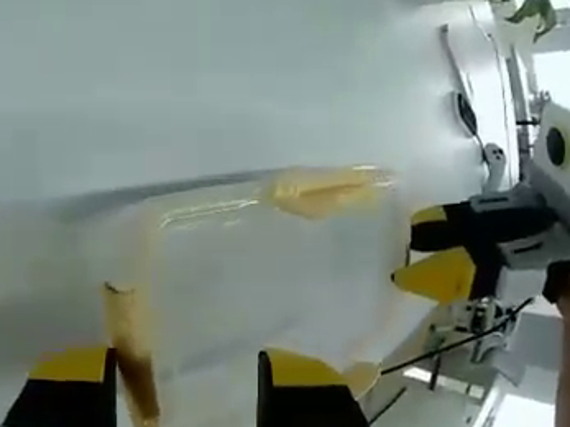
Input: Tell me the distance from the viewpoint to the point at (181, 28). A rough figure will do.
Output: 18 centimetres.
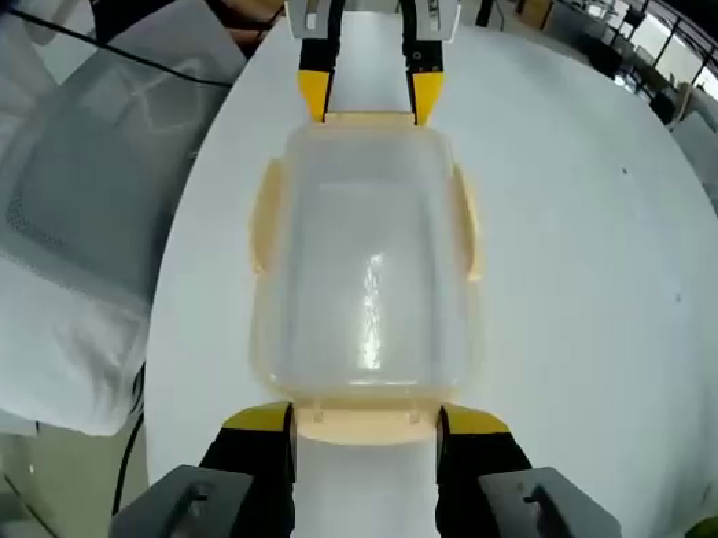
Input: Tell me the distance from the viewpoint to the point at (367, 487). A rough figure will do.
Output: 15 centimetres.
